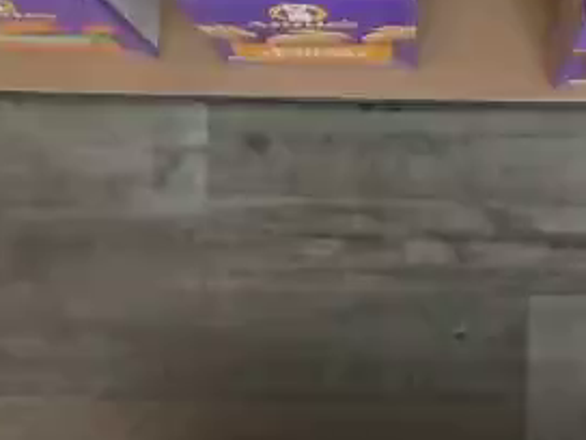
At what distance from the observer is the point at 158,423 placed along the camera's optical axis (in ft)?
3.307

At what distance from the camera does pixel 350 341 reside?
99.7 cm

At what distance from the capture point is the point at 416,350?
39.03 inches

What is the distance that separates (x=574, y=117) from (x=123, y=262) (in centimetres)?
36.5

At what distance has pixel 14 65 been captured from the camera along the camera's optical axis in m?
0.970

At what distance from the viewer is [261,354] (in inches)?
39.51

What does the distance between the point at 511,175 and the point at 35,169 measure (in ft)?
1.209

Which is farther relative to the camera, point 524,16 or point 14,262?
point 14,262

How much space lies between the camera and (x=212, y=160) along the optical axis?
1.018 m

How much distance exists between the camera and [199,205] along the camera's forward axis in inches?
40.04

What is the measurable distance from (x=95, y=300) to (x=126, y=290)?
0.025 metres

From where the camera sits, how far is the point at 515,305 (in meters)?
0.985

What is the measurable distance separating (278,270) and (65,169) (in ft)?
0.601

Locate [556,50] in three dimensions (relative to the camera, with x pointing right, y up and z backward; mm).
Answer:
(178, 114, -878)

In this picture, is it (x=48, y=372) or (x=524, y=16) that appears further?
(x=48, y=372)

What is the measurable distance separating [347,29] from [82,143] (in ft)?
0.966

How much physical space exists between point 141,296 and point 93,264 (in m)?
0.045

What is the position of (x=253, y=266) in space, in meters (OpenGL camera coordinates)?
(-0.031, -0.036, -1.009)

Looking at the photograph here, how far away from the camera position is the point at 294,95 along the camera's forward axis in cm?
94.9

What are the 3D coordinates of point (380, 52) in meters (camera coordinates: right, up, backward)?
(0.059, 0.112, -0.885)
